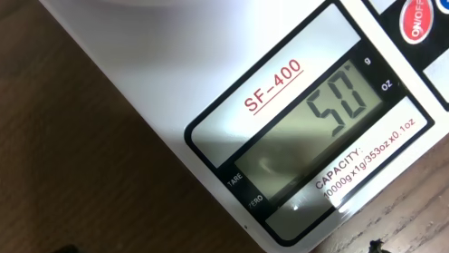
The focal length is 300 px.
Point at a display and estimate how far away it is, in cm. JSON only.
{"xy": [310, 131], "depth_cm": 10.0}
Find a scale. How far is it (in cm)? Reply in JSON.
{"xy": [299, 95], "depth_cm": 9.9}
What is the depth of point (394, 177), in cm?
10.3
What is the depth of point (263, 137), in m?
0.100
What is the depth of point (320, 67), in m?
0.098
